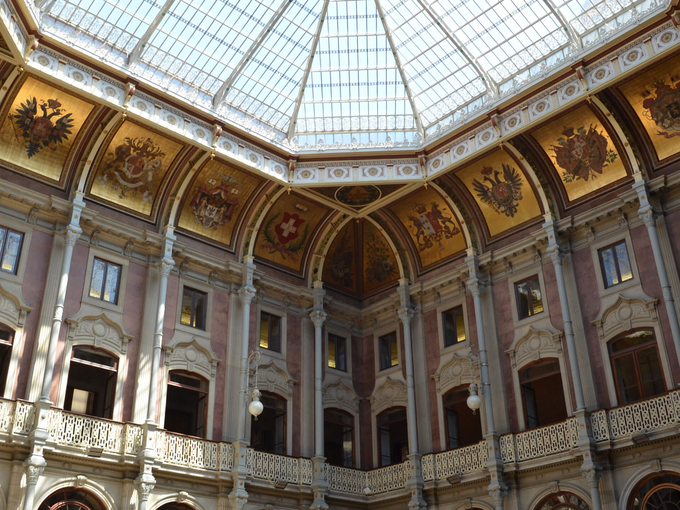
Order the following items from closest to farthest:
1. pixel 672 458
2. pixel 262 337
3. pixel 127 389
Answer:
1. pixel 672 458
2. pixel 127 389
3. pixel 262 337

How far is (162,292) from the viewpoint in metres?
21.7

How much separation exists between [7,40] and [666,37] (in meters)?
17.1

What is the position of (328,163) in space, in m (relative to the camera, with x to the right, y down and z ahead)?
(-0.41, -3.17, 23.91)

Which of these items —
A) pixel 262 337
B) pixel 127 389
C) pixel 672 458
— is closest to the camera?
pixel 672 458

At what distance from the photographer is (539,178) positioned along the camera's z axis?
73.5 ft

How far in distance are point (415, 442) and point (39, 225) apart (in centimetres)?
1357

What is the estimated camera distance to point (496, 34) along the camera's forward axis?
856 inches

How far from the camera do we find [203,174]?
915 inches

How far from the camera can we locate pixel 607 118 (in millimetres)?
20516

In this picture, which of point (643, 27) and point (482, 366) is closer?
point (643, 27)

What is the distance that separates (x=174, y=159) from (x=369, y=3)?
825 centimetres

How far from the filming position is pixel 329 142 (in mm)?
24391

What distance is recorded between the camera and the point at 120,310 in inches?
829

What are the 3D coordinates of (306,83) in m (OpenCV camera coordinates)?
(-1.15, -5.98, 24.00)

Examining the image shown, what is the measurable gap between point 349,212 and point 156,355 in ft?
29.5

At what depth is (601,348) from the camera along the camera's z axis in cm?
2000

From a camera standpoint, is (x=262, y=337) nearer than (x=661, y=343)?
No

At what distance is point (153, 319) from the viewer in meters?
21.4

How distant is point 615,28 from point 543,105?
2.84 metres

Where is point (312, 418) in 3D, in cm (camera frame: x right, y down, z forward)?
(-93, 564, 2380)

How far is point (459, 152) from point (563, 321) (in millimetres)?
6387
